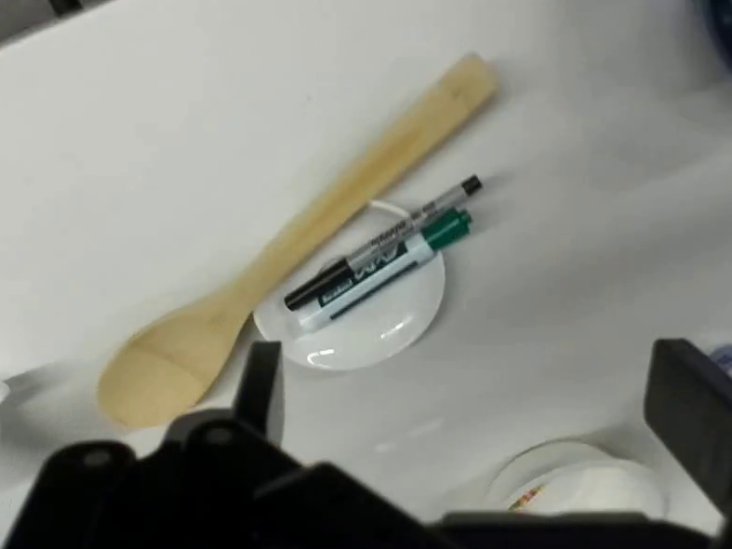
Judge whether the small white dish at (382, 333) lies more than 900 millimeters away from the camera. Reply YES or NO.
NO.
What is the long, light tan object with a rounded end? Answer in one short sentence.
It is a wooden spoon.
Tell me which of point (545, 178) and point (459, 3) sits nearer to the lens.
Point (459, 3).
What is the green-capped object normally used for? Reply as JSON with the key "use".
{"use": "writing or drawing"}
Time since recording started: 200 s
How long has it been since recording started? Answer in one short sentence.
It has been 200 s since recording started.
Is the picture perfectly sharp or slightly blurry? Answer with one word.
Blurry
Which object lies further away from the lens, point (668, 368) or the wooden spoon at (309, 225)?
The wooden spoon at (309, 225).
